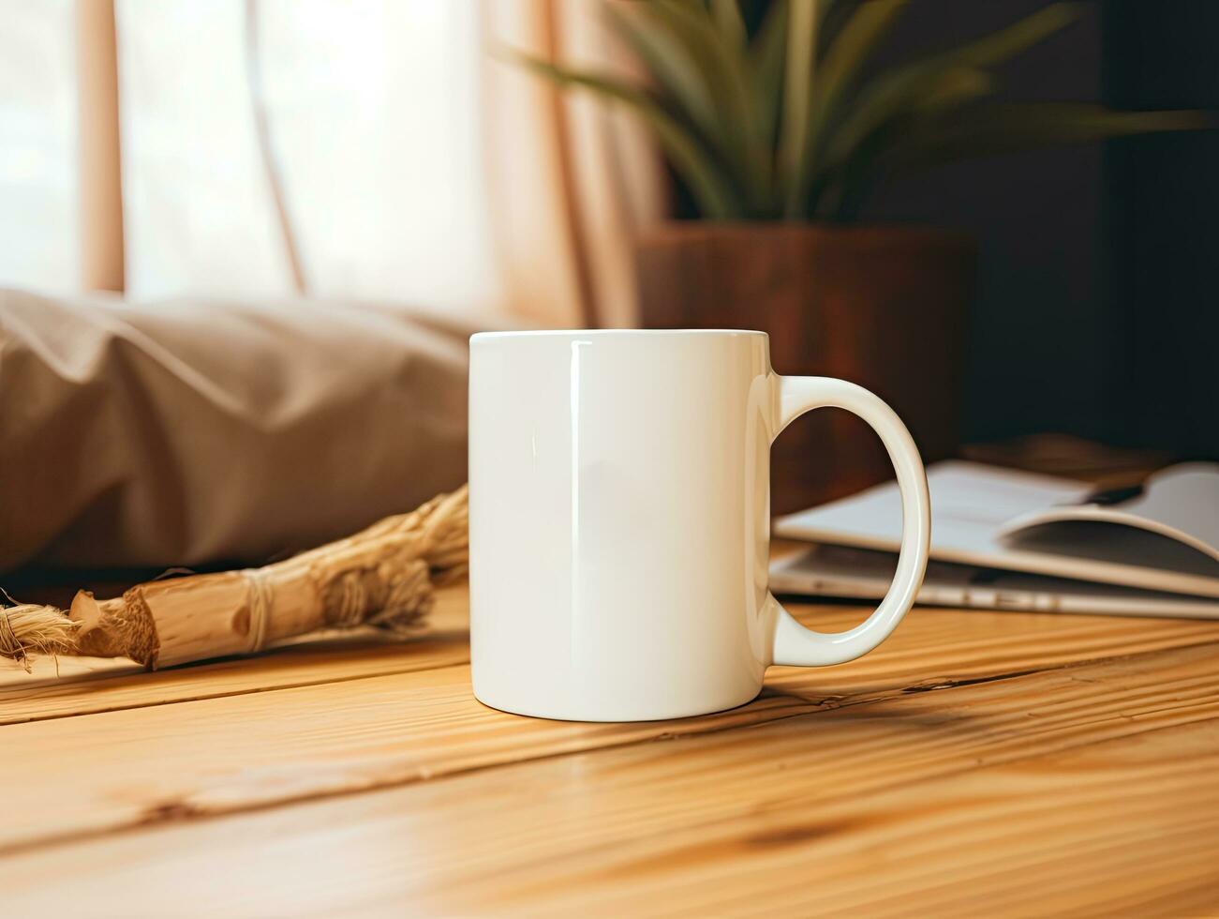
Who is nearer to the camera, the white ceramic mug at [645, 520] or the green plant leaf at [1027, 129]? The white ceramic mug.
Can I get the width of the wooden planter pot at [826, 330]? Roughly 17.3 cm.
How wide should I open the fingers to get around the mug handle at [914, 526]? Roughly 4.9 cm.
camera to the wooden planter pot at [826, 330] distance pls Roughly 88.8 cm.
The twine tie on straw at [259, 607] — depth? Roughly 57.1 cm.
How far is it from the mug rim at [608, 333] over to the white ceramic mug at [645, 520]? Roughly 5.1 cm.
